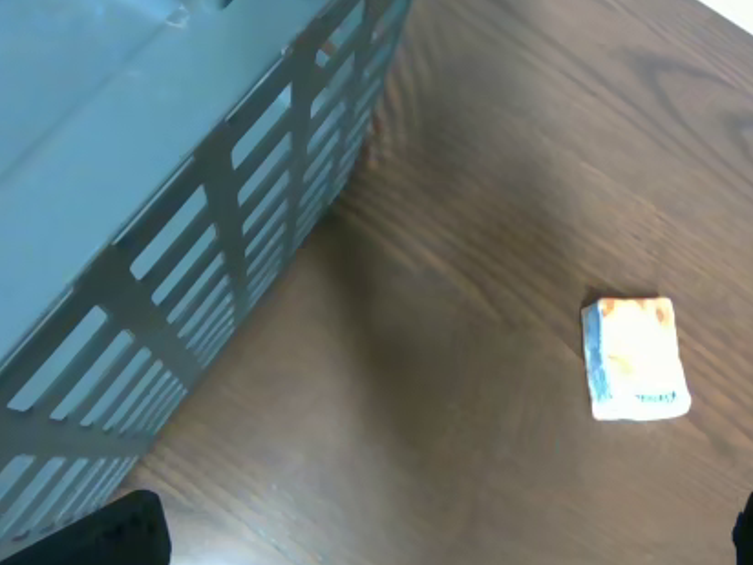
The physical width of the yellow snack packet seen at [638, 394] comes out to 56mm.
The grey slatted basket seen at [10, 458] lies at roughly 147mm from the camera.
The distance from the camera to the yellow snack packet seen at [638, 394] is 361mm.
